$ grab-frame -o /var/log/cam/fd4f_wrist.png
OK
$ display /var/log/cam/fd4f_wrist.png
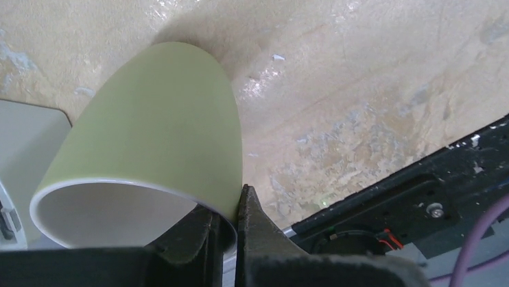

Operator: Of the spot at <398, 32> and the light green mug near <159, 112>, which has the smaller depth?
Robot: the light green mug near <159, 112>
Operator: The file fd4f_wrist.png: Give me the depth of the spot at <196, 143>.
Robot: ~110 mm
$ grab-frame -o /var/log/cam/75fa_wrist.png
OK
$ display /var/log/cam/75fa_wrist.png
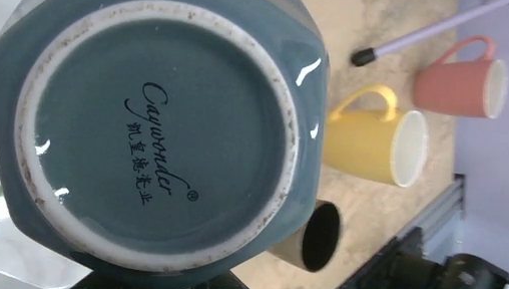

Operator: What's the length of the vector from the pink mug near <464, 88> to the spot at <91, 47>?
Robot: ~671 mm
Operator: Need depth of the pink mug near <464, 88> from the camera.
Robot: ~651 mm
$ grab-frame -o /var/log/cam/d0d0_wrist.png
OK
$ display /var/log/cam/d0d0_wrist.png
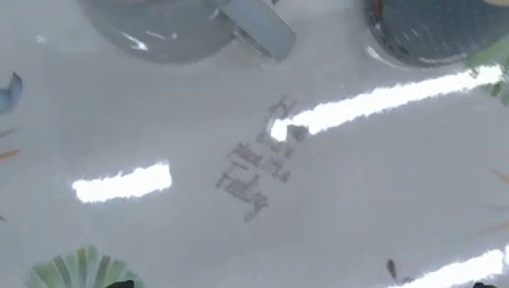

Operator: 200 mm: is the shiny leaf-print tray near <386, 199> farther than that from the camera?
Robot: yes
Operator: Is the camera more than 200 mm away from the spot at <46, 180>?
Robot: yes
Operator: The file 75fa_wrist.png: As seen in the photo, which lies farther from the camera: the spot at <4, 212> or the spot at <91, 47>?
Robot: the spot at <4, 212>
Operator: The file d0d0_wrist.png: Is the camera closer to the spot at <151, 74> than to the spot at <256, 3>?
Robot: no
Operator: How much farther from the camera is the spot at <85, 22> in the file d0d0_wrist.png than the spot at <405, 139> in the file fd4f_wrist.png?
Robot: 54 mm
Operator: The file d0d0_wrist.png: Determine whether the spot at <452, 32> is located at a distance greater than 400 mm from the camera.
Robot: no
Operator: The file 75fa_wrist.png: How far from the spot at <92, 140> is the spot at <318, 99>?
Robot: ~39 mm
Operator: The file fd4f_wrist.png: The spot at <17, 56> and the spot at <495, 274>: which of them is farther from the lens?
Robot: the spot at <495, 274>
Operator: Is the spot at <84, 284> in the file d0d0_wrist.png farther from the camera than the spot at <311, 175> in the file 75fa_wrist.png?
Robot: yes
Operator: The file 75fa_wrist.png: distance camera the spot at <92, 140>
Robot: ~66 mm
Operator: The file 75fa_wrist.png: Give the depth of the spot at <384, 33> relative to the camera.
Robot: ~621 mm
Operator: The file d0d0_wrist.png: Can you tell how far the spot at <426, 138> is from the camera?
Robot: ~291 mm
